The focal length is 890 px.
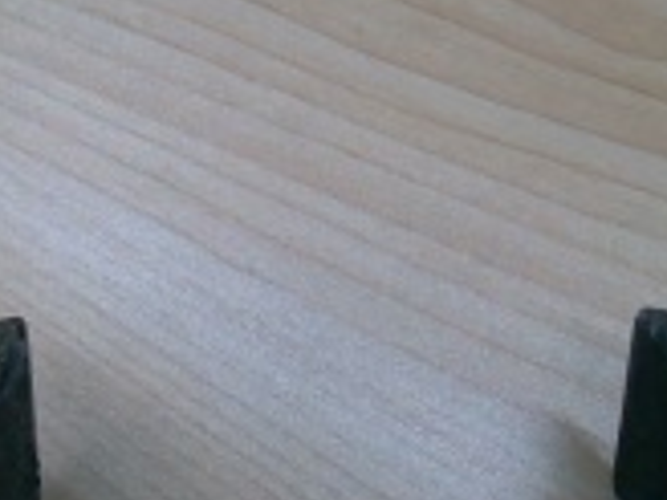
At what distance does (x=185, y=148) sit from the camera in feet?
0.426

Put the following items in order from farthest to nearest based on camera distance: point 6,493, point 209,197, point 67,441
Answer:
point 209,197, point 67,441, point 6,493

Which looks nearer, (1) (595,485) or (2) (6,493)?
(2) (6,493)

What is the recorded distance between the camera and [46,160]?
0.127m

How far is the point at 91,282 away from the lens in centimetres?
11.6

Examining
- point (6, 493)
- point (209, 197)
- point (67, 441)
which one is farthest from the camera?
point (209, 197)

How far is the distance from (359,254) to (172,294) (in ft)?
0.085

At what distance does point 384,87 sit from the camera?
0.139 metres

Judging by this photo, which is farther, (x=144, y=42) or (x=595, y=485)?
(x=144, y=42)

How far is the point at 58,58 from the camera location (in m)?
0.138

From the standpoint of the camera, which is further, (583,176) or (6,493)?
(583,176)

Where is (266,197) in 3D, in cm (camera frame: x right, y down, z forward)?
(-1.0, -0.7, 12.6)

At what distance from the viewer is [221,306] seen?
4.54 inches

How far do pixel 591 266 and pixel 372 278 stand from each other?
3.0cm

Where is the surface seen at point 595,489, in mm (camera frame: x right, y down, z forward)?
(30, 28, 105)

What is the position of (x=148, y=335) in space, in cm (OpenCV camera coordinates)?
(-2.4, 1.1, 11.2)

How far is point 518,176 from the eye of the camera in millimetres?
130

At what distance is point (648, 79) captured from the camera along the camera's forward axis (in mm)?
143

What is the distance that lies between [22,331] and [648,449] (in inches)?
2.49

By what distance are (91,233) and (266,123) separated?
0.103ft

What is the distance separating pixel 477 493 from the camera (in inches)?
4.07

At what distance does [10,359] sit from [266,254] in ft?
0.149

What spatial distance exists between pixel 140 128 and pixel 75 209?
0.056 ft
